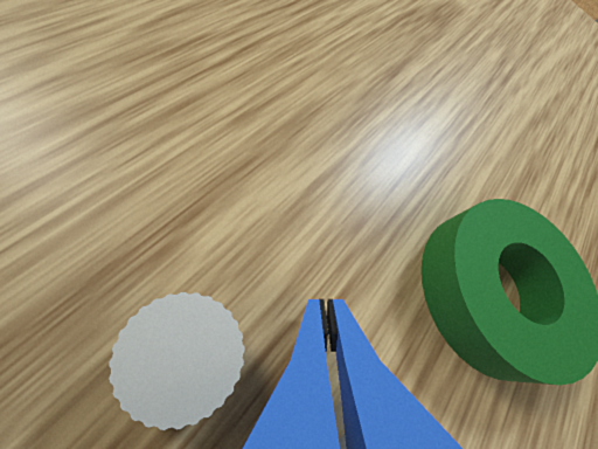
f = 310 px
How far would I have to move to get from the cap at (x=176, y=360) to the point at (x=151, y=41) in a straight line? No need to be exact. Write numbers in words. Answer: one hundred twenty-eight millimetres
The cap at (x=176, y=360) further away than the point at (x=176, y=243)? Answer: no
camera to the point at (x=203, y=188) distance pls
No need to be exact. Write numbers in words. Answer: one hundred fifteen millimetres
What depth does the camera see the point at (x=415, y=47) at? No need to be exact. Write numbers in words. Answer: one hundred ninety-one millimetres
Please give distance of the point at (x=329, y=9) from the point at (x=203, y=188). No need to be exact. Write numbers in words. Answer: one hundred thirty-seven millimetres
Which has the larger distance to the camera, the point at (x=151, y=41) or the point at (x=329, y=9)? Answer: the point at (x=329, y=9)
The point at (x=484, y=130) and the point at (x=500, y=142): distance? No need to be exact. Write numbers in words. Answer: twelve millimetres
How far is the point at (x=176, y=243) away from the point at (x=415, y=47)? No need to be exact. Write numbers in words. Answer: one hundred eighty-one millimetres
